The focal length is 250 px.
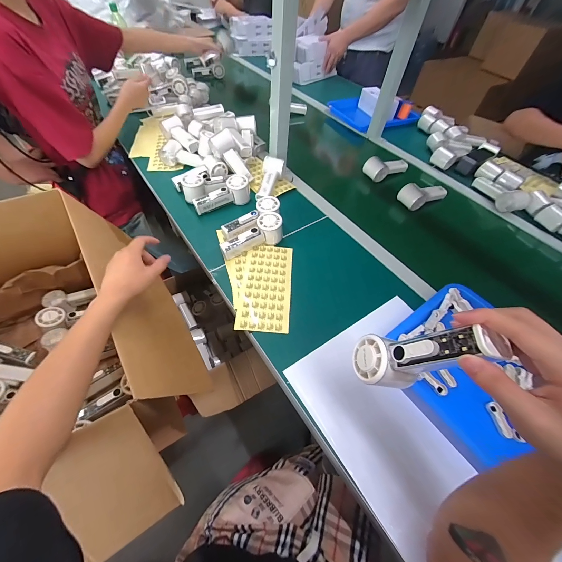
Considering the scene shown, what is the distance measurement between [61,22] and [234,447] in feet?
4.965

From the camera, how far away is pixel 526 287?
22.07 inches

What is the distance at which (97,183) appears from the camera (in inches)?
33.89

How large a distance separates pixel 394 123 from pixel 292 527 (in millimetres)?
1386

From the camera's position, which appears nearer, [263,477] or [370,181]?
[263,477]

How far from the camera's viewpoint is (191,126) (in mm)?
789

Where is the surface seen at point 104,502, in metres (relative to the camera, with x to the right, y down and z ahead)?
(-0.247, 0.310, 0.355)

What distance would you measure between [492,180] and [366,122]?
0.535 m

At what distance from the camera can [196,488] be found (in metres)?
0.916

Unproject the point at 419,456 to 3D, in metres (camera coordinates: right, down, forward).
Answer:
(0.211, 0.266, 0.384)

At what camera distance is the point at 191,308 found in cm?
94.2

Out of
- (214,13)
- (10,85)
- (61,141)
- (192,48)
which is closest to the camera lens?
(10,85)

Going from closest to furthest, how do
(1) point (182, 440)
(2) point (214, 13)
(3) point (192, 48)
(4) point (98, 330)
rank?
(4) point (98, 330) → (1) point (182, 440) → (3) point (192, 48) → (2) point (214, 13)

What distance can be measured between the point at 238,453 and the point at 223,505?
0.590 m

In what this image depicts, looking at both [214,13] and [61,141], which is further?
[214,13]

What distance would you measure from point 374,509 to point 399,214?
704 mm

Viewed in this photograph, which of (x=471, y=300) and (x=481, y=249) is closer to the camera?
(x=471, y=300)

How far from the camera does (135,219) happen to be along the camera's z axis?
3.200 feet

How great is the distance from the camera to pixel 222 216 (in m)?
0.702

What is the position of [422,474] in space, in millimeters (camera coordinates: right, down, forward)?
(205, 281, 368)

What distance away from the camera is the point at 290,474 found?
519 millimetres

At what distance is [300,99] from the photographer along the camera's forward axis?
45.90 inches
